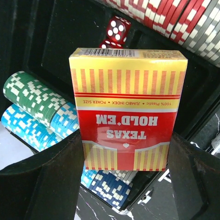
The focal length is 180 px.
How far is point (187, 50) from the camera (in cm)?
13.4
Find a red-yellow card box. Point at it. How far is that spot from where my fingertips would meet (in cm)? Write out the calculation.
Where the fingertips would meet: at (126, 133), depth ≈ 14.9 cm
Red-yellow card box: at (128, 110), depth ≈ 11.4 cm
Ahead = object depth - fingertip depth = 11.4 - 14.9 = -3.5 cm
Right of the fingertips ≈ 0.1 cm
Down from the fingertips ≈ -1.9 cm
Straight-line distance = sqrt(ahead^2 + right^2 + down^2) = sqrt((-3.5)^2 + 0.1^2 + (-1.9)^2) = 4.0 cm
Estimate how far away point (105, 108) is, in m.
0.114
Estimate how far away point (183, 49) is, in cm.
13.5
